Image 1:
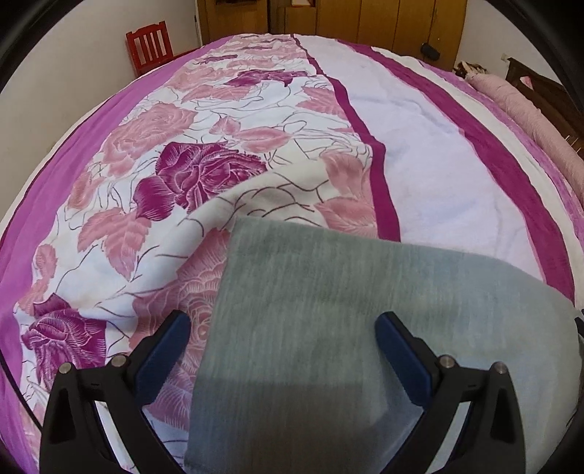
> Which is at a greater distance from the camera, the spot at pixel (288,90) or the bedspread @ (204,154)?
the spot at pixel (288,90)
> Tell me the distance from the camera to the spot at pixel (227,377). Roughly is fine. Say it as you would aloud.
three inches
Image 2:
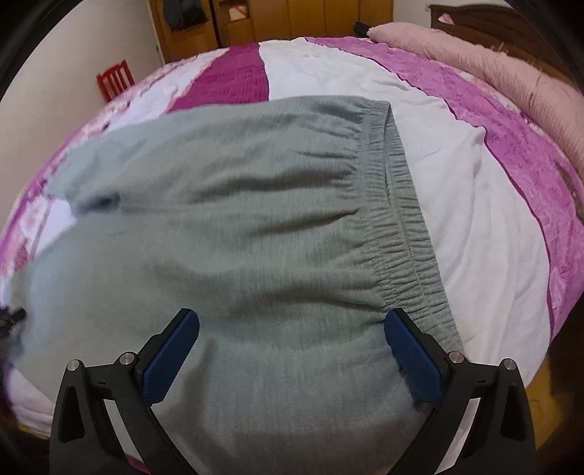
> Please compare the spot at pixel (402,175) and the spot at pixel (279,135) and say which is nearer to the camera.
the spot at pixel (402,175)
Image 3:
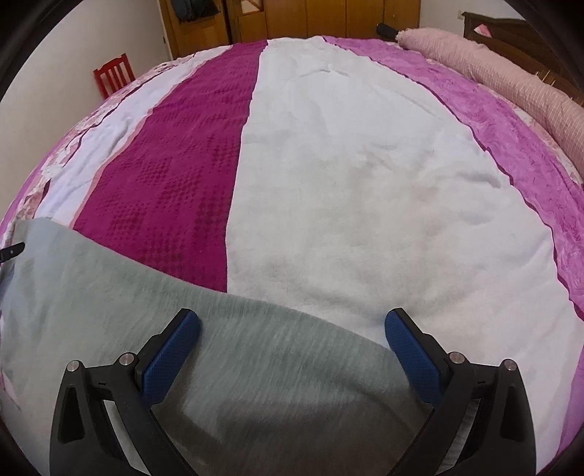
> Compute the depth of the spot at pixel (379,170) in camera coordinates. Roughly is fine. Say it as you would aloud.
six inches
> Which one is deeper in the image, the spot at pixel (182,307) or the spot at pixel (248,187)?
the spot at pixel (248,187)
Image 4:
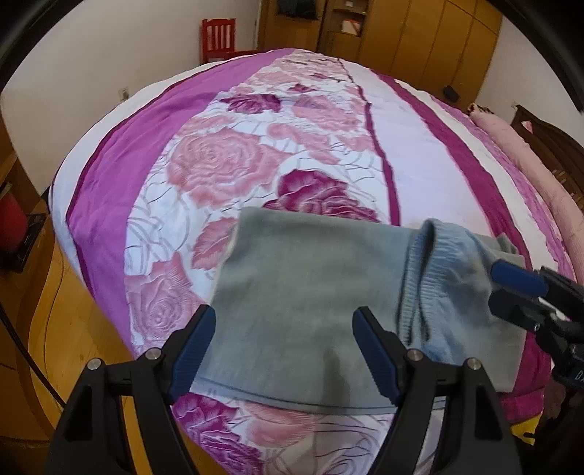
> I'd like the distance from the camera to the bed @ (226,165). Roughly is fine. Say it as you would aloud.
nine inches
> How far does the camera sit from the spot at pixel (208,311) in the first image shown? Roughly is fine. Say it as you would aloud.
four inches
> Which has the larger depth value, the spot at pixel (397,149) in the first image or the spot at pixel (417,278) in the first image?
the spot at pixel (397,149) in the first image
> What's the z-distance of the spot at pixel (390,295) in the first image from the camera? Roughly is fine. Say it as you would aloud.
four inches
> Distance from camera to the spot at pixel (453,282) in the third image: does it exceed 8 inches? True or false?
false
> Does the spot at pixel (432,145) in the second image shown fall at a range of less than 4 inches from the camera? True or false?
false
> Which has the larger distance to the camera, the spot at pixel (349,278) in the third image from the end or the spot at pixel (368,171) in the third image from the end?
the spot at pixel (368,171) in the third image from the end
